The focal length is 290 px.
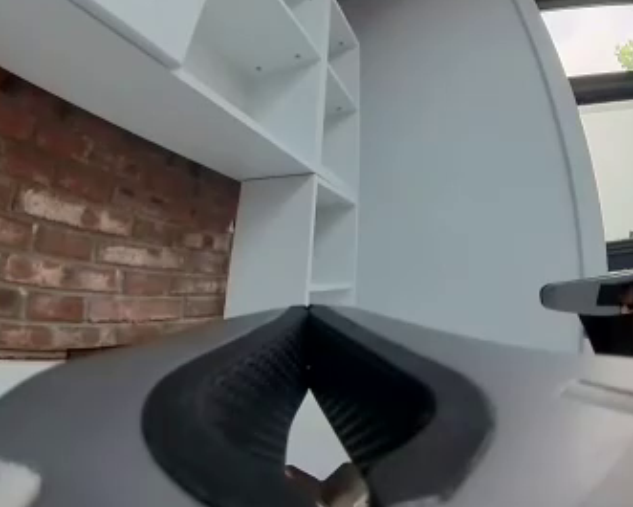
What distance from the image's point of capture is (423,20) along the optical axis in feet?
3.704

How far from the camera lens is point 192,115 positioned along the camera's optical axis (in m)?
0.393

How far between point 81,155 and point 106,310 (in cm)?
31.4

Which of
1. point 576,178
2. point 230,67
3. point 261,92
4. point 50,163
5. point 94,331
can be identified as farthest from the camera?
point 576,178

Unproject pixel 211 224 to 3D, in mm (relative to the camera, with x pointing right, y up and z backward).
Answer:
(-290, 71, -771)

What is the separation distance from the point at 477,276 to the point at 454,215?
24.5 cm

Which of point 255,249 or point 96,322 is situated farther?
point 255,249

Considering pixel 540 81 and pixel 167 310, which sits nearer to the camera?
pixel 167 310

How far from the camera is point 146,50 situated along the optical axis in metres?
0.238

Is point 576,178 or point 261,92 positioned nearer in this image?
point 261,92

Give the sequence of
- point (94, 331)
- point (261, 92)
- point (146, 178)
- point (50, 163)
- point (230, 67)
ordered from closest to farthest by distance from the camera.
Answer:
point (50, 163) → point (94, 331) → point (146, 178) → point (230, 67) → point (261, 92)

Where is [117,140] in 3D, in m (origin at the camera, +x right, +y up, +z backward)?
(-0.420, 0.213, -0.495)

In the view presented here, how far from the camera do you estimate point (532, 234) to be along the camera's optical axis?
36.58 inches

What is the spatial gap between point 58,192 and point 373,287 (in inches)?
41.59

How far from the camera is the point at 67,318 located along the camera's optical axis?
1.502ft

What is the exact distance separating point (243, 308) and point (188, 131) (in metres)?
0.430

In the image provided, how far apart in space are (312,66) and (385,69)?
0.780 meters

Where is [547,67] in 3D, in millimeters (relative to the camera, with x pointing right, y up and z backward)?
(1033, 727, -876)

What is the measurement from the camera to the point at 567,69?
1.093m

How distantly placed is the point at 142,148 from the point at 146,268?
0.893 ft

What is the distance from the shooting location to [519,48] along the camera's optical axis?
0.925 meters

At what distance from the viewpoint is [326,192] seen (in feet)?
2.434

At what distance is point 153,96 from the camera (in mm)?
336
